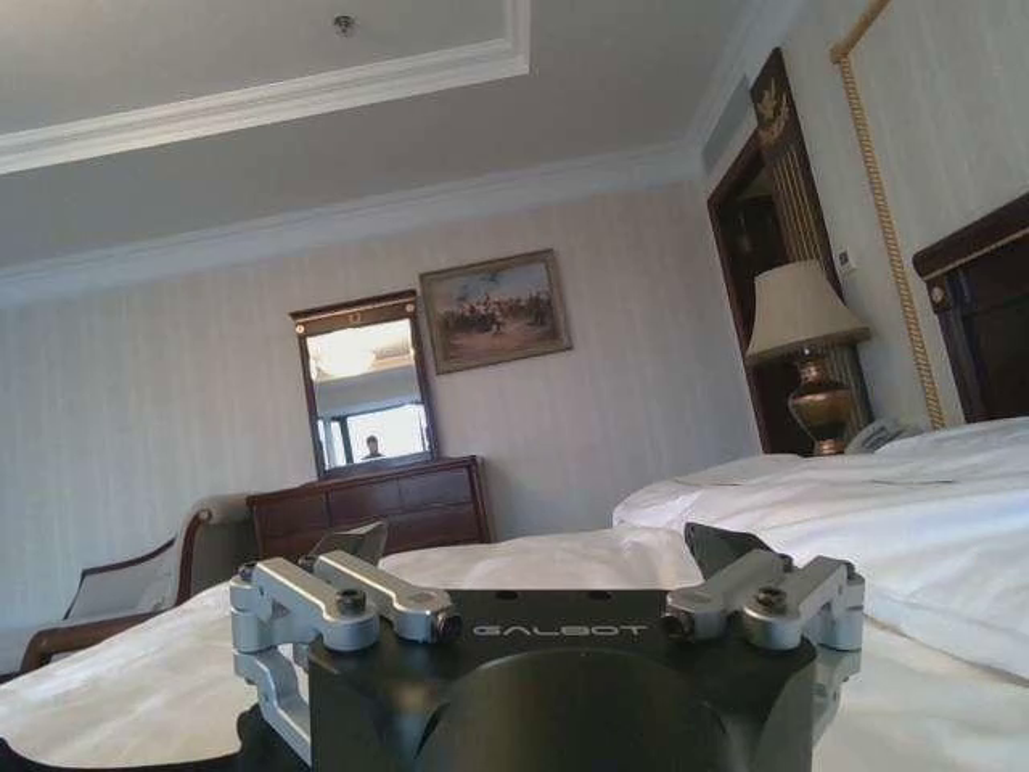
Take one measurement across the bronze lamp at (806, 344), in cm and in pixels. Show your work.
Real size ≈ 57.1 cm
Endpoints: (758, 278), (853, 408)
Size in pixels = √((853 − 758)² + (408 − 278)²) = 161 px
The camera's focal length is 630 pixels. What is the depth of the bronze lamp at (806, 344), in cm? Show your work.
Distance from the camera = focal length × real size / size in pixels = 630 × 57.1 / 161 = 223.4 cm
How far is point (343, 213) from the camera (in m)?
3.68
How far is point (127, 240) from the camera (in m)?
3.58
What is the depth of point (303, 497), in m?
3.07
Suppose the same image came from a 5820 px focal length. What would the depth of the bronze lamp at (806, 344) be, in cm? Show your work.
Distance from the camera = focal length × real size / size in pixels = 5820 × 57.1 / 161 = 2064.1 cm
